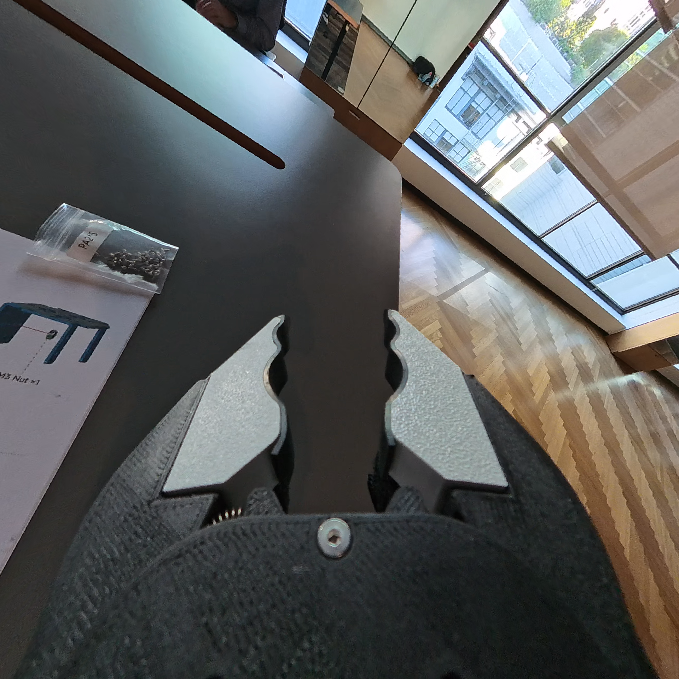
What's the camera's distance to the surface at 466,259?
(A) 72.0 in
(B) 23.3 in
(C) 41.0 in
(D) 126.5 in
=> D
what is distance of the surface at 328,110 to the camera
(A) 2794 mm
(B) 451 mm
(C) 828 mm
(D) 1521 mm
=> D
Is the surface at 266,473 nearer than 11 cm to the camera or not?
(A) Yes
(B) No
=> A
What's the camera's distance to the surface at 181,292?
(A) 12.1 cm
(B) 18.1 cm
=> B
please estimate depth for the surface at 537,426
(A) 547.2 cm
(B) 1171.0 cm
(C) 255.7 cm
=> C
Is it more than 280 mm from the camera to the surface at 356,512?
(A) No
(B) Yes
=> A
